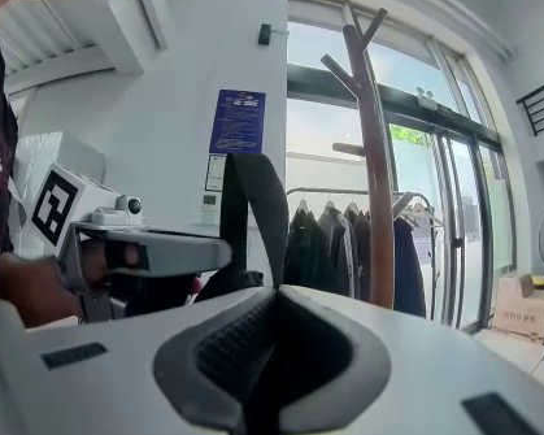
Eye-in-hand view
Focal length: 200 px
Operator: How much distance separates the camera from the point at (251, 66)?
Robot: Approximately 1.108 meters.
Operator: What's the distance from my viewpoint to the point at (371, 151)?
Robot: Approximately 0.263 meters.
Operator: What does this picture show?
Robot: It shows a close view of a gripper in a bright, high-ceilinged room with a coat stand, a rack of clothes and large glass doors.
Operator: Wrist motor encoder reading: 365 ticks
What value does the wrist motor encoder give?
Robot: 365 ticks
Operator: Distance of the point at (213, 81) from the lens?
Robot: Approximately 1.075 meters.
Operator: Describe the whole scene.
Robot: A gripper is in the foreground over a pale surface, with a dark strap-like piece standing up near the middle and another gripper-like device held by a hand on the left. Behind them are a white wall with a blue poster, a brown wooden coat stand, and dark clothes hanging on a rack. Tall windows and glass doors let in daylight, and a cardboard box sits on the right.
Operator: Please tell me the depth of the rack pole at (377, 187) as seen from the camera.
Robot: Approximately 0.256 meters.
